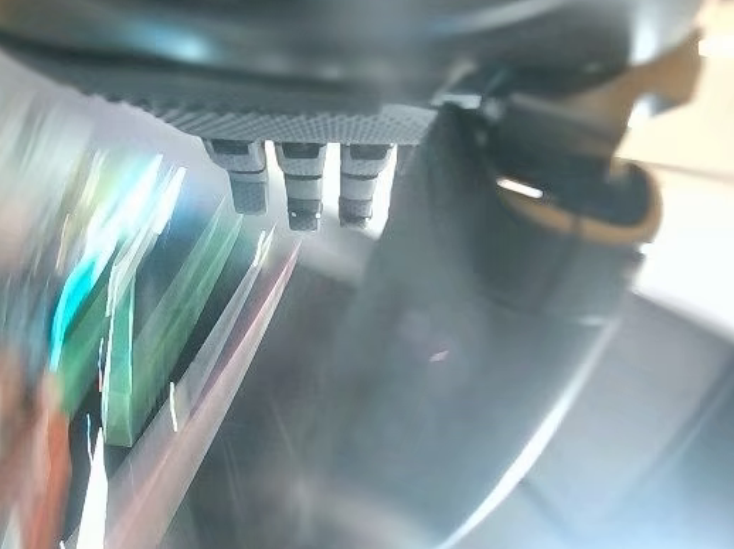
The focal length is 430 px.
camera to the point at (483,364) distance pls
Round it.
7 cm.
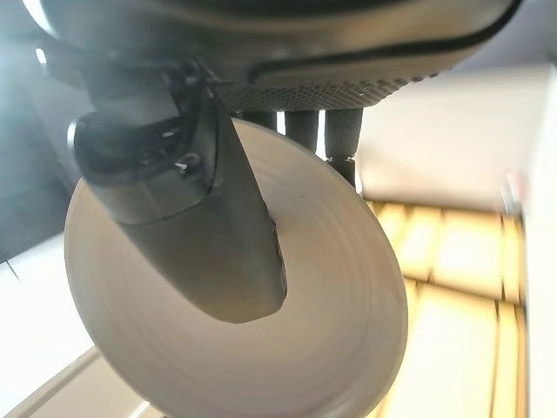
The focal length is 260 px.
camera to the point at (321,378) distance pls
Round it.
13 cm.
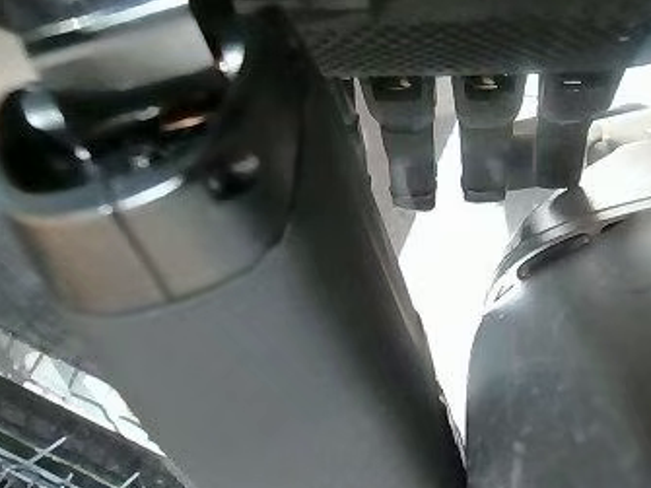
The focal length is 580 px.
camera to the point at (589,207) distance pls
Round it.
14 cm.
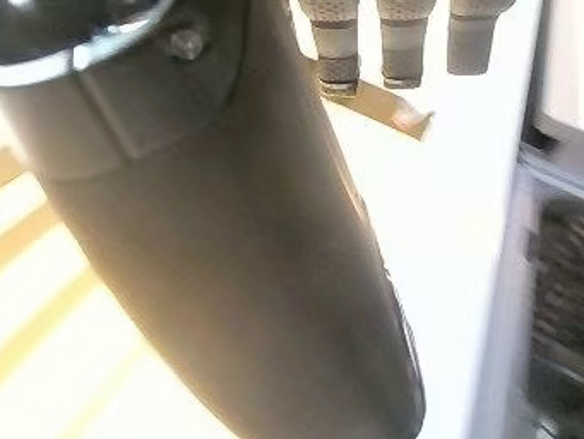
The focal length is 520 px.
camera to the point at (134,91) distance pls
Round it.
7 cm.
